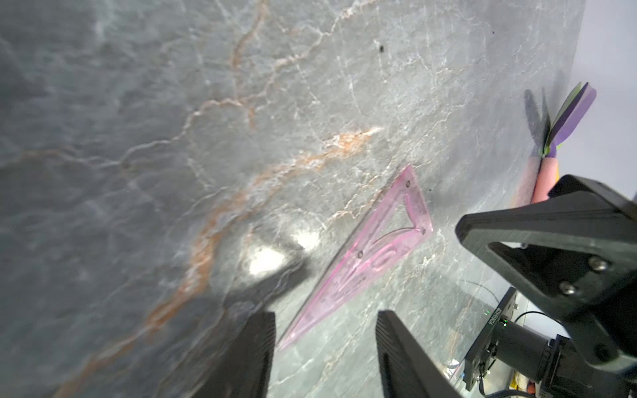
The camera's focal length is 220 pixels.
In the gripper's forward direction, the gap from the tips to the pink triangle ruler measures 4.5 cm.
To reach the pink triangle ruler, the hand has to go right.
